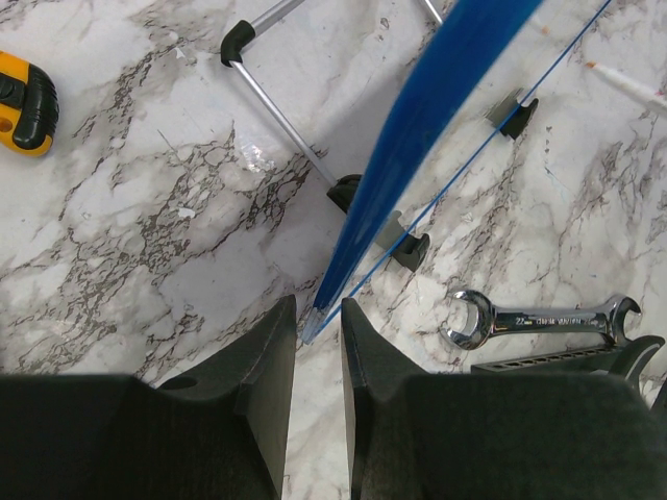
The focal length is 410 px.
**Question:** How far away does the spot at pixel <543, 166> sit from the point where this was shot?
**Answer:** ~33.4 cm

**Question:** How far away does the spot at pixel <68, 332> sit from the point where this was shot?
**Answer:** ~19.1 cm

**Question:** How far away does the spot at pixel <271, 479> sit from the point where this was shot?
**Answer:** ~9.5 cm

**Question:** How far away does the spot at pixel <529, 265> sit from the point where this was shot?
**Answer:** ~32.3 cm

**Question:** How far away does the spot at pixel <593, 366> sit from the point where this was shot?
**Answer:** ~30.7 cm

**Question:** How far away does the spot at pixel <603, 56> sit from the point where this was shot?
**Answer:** ~37.6 cm

